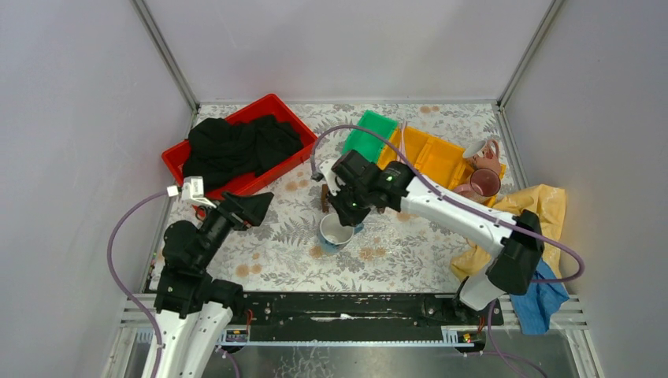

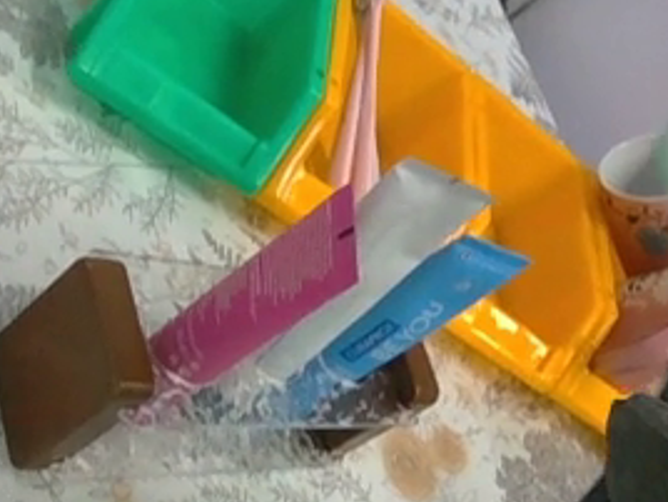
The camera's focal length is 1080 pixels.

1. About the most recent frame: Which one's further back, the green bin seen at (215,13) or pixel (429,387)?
The green bin seen at (215,13)
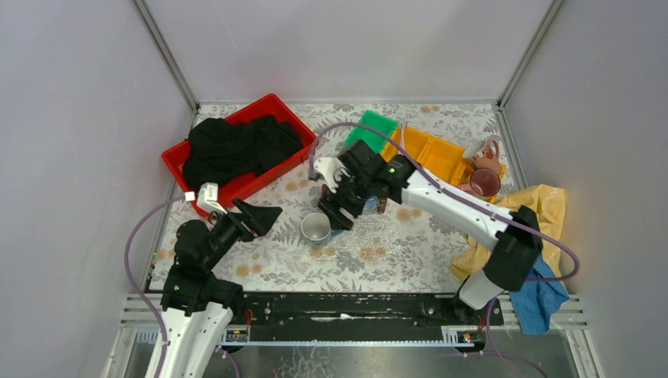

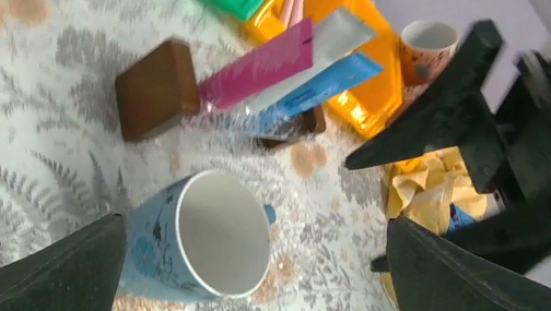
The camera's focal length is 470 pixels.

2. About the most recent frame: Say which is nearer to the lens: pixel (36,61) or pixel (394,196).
Pixel (36,61)
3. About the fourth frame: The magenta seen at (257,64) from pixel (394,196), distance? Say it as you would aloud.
Forty-two centimetres
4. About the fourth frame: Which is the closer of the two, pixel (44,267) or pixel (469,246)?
Pixel (44,267)
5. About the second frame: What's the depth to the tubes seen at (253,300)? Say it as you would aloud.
Forty centimetres
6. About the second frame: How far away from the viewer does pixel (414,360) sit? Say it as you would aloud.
Fifty-two centimetres
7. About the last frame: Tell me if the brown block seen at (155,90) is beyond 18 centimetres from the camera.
Yep
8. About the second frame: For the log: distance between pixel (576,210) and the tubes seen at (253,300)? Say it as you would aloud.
Forty-one centimetres
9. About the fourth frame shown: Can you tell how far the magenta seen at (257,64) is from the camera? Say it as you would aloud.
Thirty-five centimetres
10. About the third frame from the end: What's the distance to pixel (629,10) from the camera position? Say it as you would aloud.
One hundred three centimetres
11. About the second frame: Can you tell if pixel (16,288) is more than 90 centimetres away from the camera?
Nope
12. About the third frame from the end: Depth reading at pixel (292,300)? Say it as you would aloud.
Thirty-nine centimetres
